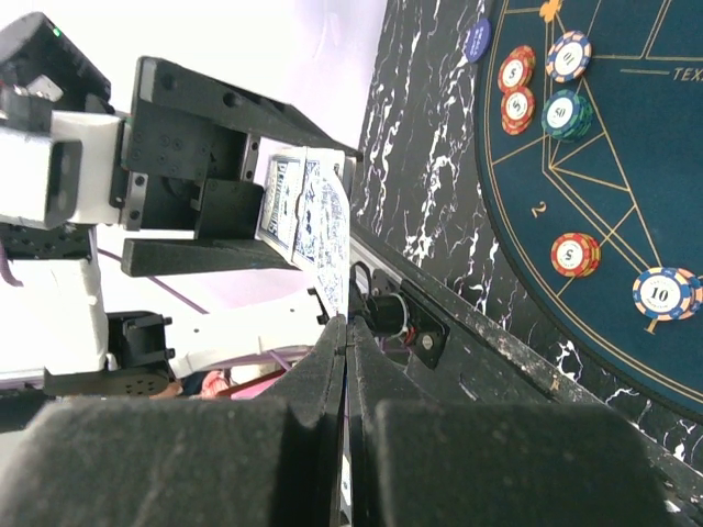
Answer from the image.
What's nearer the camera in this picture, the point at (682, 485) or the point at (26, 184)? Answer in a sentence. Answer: The point at (26, 184) is nearer the lens.
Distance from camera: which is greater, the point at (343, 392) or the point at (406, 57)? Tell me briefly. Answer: The point at (406, 57), I'd say.
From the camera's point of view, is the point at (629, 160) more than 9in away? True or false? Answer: true
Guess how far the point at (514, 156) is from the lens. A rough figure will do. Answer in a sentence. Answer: That's 18in.
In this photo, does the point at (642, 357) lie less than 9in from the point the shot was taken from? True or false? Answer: false
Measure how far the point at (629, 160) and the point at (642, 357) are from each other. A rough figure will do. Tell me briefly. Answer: Looks like 6in.
